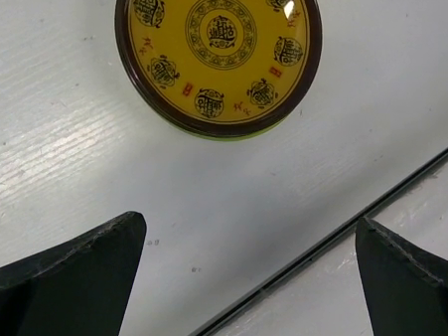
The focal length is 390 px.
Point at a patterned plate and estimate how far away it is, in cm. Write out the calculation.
Position in the image: (218, 18)
Opposite edges: (117, 37), (321, 37)
Span in the image = 321 - 117 = 204 px
Physical span ~ 15.1 cm
Depth = focal length * physical span / span in the image = 390 * 15.1 / 204 = 28.9 cm
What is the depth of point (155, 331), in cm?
31.1
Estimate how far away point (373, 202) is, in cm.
37.1
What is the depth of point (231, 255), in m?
0.327
